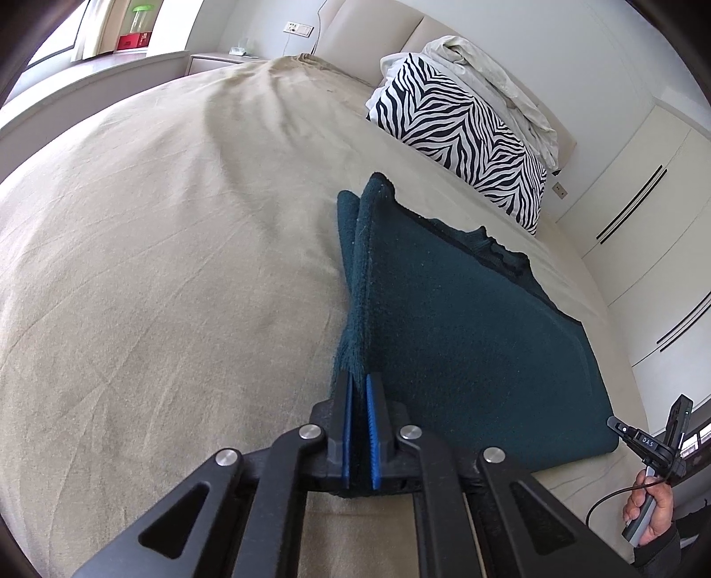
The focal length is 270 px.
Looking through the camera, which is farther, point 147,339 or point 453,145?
point 453,145

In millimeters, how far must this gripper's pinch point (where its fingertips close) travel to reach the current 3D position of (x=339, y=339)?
27

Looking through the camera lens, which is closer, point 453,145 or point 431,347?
point 431,347

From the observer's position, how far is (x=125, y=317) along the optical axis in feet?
0.307

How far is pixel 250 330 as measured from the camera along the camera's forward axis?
126 millimetres

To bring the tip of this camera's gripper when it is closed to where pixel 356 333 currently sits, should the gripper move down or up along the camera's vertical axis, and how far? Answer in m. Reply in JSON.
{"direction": "up", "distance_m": 0.021}

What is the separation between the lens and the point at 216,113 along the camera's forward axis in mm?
235

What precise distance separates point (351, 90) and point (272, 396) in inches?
41.15

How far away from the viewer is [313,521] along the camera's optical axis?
8.8cm

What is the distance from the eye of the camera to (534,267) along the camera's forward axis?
460 millimetres

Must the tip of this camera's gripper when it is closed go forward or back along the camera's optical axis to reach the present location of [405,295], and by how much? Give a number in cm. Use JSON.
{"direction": "forward", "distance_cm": 5.3}

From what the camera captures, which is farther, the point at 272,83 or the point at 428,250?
the point at 272,83

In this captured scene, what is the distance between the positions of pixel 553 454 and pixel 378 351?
0.651 feet

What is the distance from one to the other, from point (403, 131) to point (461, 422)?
627 millimetres

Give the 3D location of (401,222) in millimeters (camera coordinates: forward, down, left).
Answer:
(238, -77, -41)

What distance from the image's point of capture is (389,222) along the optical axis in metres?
0.225

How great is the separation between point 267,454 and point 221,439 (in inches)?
1.46

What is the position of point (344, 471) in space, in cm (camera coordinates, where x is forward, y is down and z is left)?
(6.6, 4.5, 0.3)

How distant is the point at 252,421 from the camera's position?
103 millimetres

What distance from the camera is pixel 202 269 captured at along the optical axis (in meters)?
0.130

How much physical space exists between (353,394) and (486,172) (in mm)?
703

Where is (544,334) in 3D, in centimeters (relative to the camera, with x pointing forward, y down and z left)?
(25.3, 3.1, -21.0)

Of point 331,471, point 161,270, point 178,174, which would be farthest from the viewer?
point 178,174

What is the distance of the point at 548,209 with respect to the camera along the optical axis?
71.41 inches

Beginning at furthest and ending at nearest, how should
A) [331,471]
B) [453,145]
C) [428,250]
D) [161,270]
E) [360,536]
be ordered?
[453,145]
[428,250]
[161,270]
[360,536]
[331,471]

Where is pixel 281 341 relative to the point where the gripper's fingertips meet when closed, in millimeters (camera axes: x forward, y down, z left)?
(1, -18, 37)

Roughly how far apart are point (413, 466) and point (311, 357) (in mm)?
81
